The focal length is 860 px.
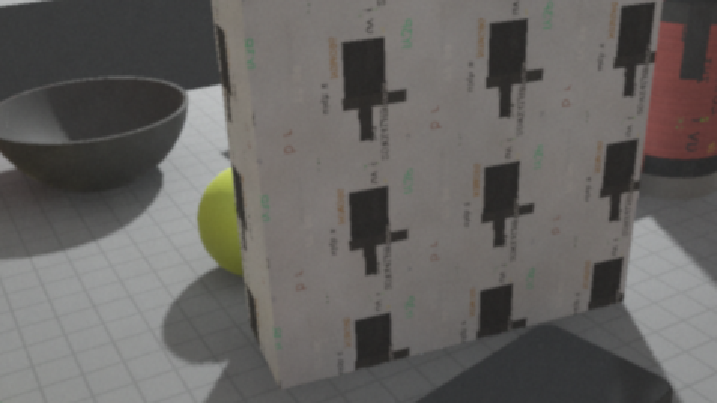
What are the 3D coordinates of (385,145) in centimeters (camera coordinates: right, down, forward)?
(1.1, -2.3, 35.6)

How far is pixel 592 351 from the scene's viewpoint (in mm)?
391

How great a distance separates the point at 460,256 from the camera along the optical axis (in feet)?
1.29

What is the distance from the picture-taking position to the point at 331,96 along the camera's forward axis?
1.111 feet

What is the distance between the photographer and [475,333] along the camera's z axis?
16.31 inches

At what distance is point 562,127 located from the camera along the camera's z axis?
0.38m

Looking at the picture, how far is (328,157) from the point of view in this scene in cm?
34.9

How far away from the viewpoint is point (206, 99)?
0.76 m

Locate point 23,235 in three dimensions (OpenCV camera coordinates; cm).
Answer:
(-20.7, 2.1, 53.7)

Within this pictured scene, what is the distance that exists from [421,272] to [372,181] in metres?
0.06

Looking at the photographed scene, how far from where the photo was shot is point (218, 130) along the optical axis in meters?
0.69

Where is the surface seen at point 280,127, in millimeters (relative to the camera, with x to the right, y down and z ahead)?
(-30, -29, 336)

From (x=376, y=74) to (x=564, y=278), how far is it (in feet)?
0.50

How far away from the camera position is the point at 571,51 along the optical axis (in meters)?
0.37
